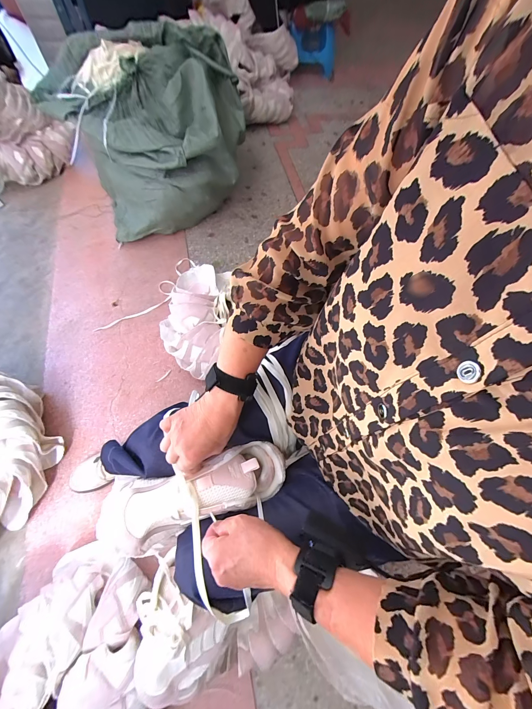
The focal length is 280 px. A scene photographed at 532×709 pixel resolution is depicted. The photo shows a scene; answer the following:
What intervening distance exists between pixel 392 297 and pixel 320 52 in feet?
8.50

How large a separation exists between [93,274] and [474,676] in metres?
1.30

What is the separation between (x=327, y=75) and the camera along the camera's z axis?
1.81 m

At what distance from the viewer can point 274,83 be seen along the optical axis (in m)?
1.58

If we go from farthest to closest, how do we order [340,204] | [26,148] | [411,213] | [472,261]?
[26,148] → [340,204] → [411,213] → [472,261]

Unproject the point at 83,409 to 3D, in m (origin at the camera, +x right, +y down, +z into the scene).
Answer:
(-0.557, 0.167, 0.841)

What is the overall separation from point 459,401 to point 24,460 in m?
0.91

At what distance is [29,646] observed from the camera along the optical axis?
526 mm

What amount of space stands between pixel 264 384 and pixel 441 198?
0.32m

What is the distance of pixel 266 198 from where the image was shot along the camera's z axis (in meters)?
1.34

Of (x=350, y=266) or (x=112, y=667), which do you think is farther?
(x=112, y=667)

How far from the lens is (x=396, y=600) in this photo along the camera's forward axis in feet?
0.72

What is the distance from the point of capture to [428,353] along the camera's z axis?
0.17 m

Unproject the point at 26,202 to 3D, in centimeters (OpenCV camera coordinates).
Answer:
(-108.0, -68.6, 123.6)

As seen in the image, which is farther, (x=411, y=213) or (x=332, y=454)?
(x=332, y=454)

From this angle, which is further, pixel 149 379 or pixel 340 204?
pixel 149 379

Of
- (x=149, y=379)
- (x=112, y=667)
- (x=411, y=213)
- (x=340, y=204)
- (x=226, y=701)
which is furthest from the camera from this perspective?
(x=149, y=379)

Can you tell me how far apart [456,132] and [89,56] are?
127.2 centimetres

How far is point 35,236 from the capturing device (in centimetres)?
116.0

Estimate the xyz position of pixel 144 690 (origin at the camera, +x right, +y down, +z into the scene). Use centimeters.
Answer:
(-19.2, 53.1, 44.1)

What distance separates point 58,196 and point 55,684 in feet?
5.31

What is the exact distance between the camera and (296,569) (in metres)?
0.25

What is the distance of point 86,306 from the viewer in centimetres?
100.2
